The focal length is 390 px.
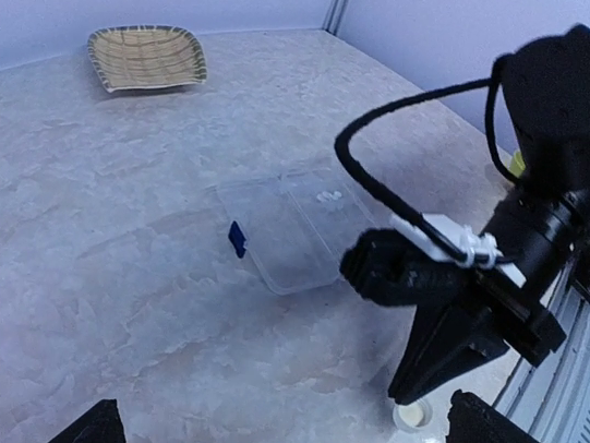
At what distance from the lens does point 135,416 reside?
203mm

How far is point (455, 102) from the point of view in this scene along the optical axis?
764 millimetres

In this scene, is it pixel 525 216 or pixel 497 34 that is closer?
pixel 525 216

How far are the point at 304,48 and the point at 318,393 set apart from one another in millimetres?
661

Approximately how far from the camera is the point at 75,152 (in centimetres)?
34.9

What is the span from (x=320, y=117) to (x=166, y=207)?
10.80 inches

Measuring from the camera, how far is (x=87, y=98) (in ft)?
1.378

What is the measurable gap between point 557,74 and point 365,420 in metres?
0.239

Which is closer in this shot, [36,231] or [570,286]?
[36,231]

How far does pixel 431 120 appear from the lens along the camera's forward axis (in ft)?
2.048

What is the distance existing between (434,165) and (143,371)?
44.9 cm

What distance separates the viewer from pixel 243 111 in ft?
1.566

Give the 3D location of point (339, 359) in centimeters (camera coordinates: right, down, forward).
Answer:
(3.3, 10.1, 27.1)

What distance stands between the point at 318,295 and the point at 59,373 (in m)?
0.205

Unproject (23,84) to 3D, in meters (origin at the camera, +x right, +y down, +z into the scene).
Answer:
(-0.370, -0.192, 0.415)

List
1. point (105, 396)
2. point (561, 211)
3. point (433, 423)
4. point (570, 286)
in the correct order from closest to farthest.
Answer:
1. point (561, 211)
2. point (105, 396)
3. point (433, 423)
4. point (570, 286)

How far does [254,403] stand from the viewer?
0.232 meters

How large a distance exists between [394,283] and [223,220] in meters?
0.215

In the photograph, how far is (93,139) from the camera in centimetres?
37.0

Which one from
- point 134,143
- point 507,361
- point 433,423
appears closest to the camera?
point 433,423

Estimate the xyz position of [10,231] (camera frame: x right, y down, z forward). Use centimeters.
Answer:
(-24.0, 0.7, 26.4)

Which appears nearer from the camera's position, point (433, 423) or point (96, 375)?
point (96, 375)

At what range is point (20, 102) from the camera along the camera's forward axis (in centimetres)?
38.6
